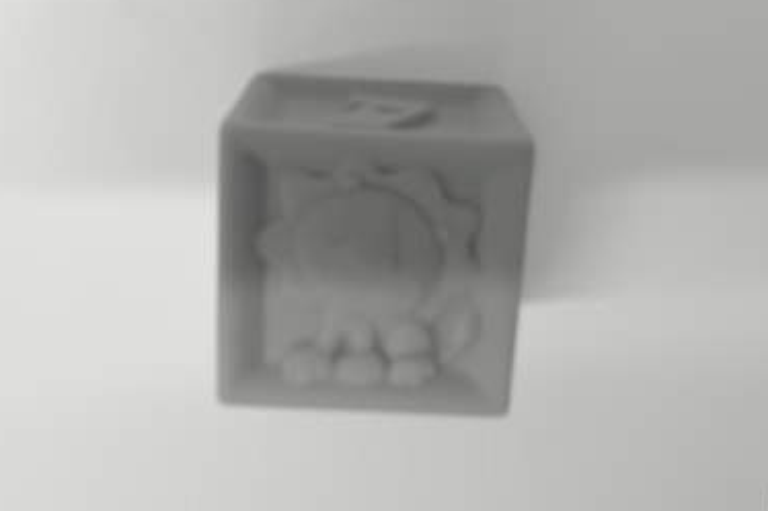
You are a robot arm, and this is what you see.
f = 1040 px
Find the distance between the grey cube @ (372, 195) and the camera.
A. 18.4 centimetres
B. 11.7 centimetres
A. 18.4 centimetres
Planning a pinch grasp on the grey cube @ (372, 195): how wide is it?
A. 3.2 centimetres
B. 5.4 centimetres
B. 5.4 centimetres
